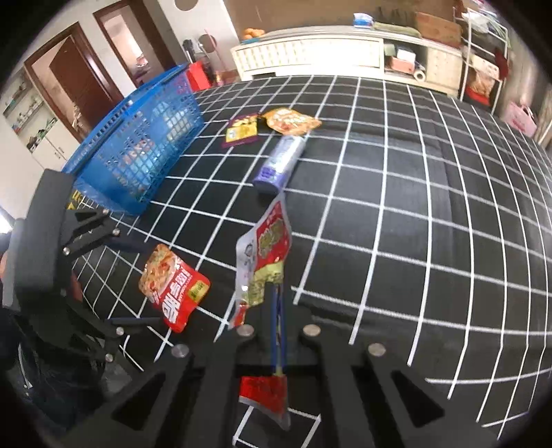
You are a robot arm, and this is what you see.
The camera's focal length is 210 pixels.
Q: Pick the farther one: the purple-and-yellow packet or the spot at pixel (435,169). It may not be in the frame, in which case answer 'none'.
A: the purple-and-yellow packet
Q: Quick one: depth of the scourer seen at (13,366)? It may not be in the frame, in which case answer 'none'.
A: none
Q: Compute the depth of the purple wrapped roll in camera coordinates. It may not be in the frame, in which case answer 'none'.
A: 234 mm
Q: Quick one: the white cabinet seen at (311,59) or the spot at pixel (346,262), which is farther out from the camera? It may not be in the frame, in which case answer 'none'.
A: the white cabinet seen at (311,59)
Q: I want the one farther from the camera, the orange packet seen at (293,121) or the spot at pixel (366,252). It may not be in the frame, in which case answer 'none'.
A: the orange packet seen at (293,121)
